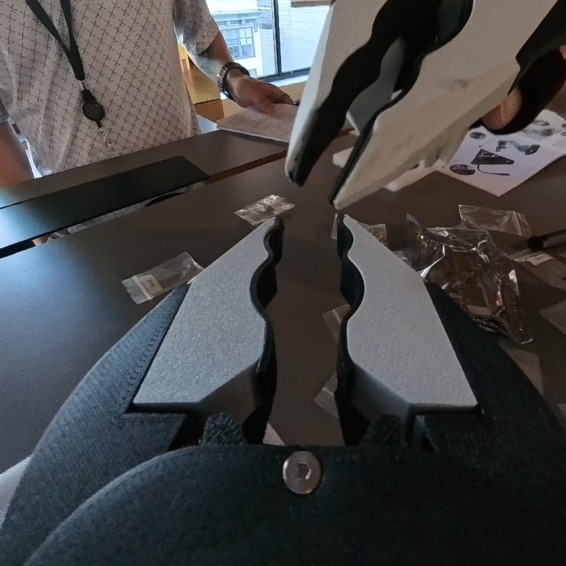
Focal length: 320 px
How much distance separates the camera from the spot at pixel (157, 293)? 29.4 centimetres
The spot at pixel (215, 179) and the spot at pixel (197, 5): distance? 45.1 centimetres
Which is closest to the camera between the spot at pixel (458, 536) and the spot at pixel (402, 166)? the spot at pixel (458, 536)
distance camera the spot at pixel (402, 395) 6.6 centimetres
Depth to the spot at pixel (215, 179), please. 46.0 centimetres
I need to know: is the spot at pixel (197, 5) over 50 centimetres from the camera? yes
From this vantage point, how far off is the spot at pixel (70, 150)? 59.9 centimetres
